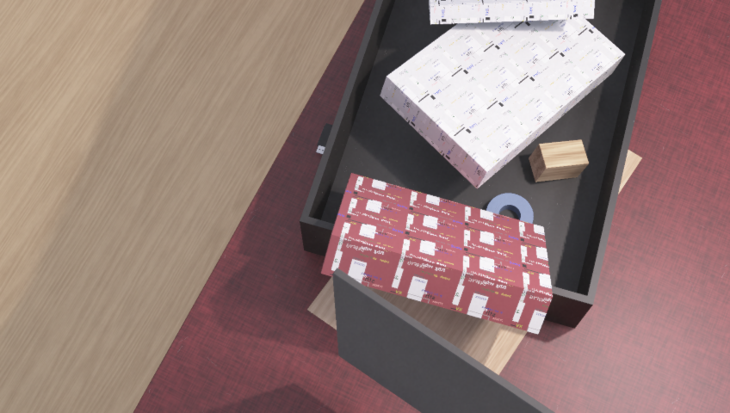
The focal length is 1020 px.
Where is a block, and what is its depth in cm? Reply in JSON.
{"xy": [558, 160], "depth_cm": 146.7}
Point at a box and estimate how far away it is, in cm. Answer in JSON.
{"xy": [498, 87], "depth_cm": 143.2}
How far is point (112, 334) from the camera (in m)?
2.21
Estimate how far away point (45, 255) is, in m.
2.28
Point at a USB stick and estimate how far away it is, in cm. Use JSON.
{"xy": [324, 138], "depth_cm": 153.2}
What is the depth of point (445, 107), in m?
1.40
